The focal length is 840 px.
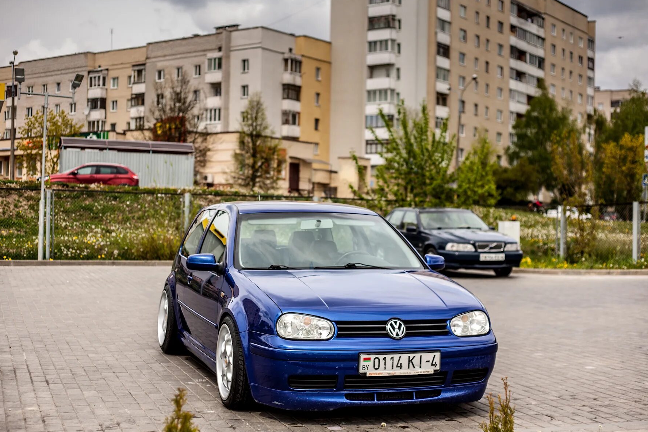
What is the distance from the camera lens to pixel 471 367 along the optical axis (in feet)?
18.6

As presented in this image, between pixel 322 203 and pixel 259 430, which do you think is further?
pixel 322 203

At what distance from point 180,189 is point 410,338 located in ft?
90.4

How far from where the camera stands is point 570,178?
79.8ft

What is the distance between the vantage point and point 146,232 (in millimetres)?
22504

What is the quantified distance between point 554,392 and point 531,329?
4.05 m

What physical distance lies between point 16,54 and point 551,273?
24.7 meters

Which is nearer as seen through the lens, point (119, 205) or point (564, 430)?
point (564, 430)

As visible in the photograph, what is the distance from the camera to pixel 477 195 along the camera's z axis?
28.5m

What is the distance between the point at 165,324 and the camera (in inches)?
323

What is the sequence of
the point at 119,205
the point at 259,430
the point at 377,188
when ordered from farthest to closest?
the point at 377,188 > the point at 119,205 > the point at 259,430

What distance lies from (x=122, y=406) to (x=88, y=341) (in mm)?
3145

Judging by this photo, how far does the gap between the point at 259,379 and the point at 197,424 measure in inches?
19.3

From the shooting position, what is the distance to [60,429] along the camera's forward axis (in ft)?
17.2

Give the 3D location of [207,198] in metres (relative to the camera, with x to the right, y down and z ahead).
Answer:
(-4.25, -0.65, 30.35)

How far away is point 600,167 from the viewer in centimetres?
6705

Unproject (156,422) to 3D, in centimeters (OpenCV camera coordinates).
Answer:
(-110, 136, 548)

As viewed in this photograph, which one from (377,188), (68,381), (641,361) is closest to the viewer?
(68,381)

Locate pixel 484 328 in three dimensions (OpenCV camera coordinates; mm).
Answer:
(1124, 787, 5852)

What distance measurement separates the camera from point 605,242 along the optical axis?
24329mm

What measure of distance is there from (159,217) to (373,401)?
19042mm

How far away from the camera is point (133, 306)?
12.1m

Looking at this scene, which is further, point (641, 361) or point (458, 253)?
point (458, 253)
